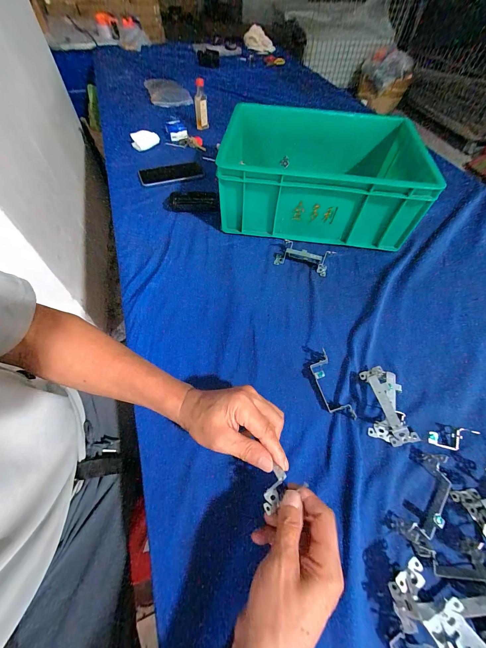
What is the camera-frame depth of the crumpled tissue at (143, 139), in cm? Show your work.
Opposite edges: (131, 140), (160, 140)
Physical size across the view ~ 8.3 cm
Size in pixels = 160 - 131 = 29 px
Focal length ~ 250 px
Distance = focal length * physical size / size in pixels = 250 * 8.3 / 29 = 71.6 cm
